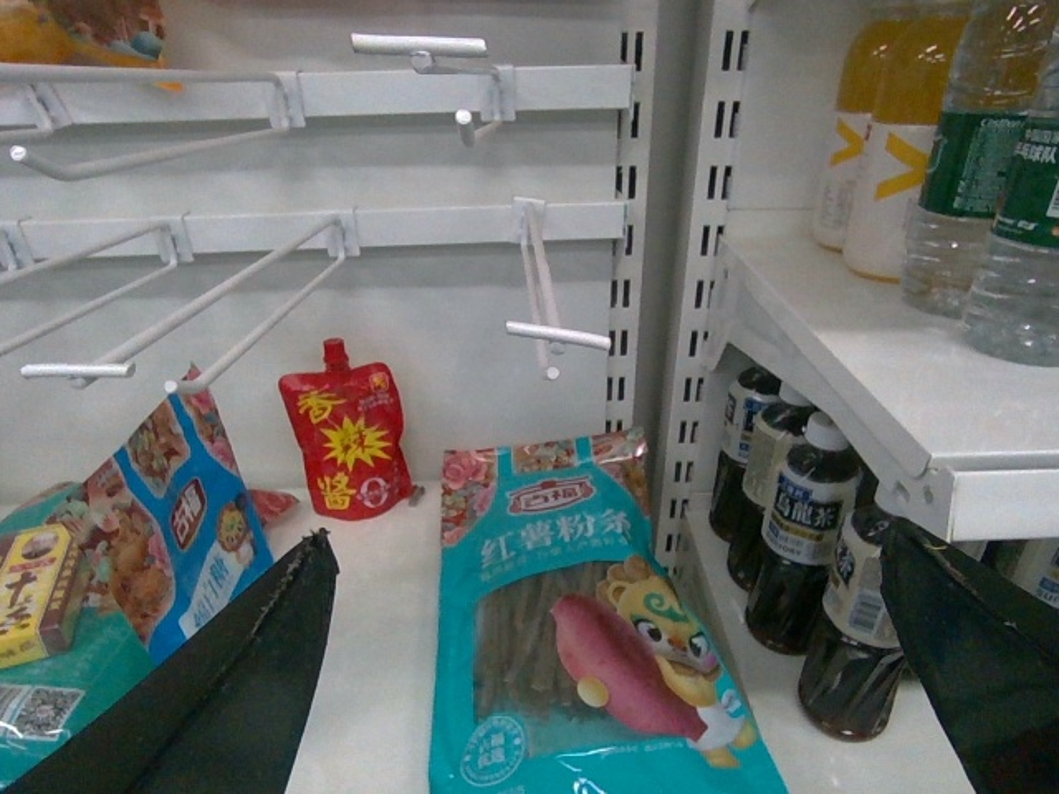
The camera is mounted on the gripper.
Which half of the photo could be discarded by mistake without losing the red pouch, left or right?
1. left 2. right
2
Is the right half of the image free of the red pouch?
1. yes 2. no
1
